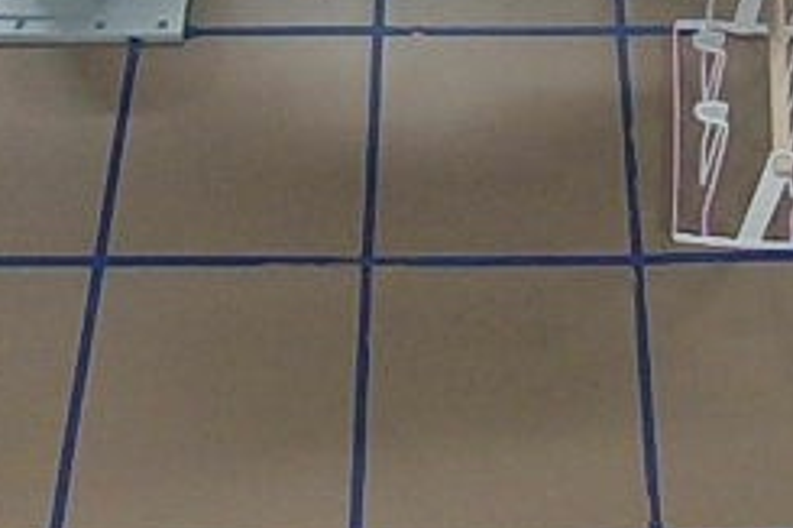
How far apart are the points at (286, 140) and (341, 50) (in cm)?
11.0
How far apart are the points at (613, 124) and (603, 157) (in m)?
0.035
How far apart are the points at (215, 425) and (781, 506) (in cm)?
46.6
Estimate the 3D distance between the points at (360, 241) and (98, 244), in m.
0.235
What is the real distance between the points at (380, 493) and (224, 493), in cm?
12.5
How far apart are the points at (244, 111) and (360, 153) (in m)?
0.122
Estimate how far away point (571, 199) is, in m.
1.088
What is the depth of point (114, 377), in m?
1.012
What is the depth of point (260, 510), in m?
0.957
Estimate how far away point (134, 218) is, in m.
1.083
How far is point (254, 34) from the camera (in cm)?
118.0
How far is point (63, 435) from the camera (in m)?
0.985
